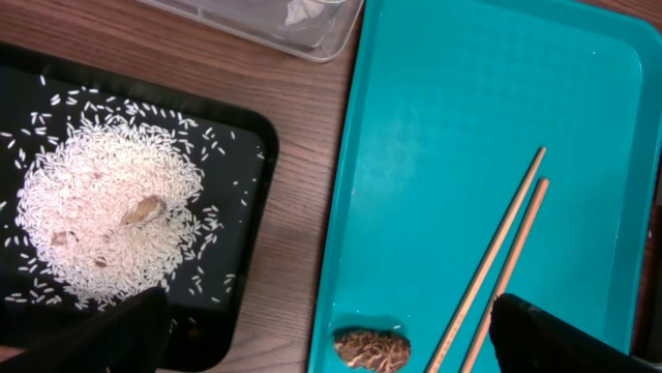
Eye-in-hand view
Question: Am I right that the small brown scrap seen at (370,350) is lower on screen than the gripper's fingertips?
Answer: Yes.

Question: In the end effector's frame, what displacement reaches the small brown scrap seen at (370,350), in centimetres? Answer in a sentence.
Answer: My fingers reach the small brown scrap seen at (370,350) once I move 3.1cm right, 15.7cm down and 10.8cm forward.

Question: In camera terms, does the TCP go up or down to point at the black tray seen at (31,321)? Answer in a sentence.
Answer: For pointing at the black tray, the required shift in the wrist image is down.

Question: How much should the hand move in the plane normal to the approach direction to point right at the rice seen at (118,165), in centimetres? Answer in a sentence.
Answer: In the gripper frame, pointing the fingers straight at the rice seen at (118,165) calls for a shift of 15.8cm left and 2.2cm down.

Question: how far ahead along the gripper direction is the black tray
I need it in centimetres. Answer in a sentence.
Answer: Along the tool axis, the black tray sits beyond the tool tip by 10.3cm.

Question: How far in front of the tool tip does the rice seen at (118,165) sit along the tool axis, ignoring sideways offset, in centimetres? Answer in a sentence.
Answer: The approach depth from the fingertips to the rice seen at (118,165) is about 15.9cm.

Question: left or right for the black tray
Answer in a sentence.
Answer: To line up with the black tray, the gripper must shift left.

